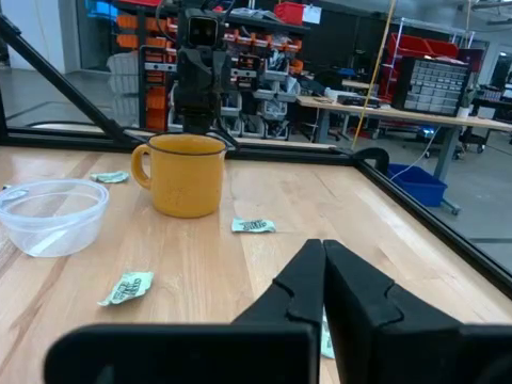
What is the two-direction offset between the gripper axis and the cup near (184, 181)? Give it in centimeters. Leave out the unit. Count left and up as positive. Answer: (+14.7, -8.8)
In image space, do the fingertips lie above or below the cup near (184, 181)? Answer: below
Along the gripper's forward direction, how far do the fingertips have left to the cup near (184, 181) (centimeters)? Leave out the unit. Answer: 34.0
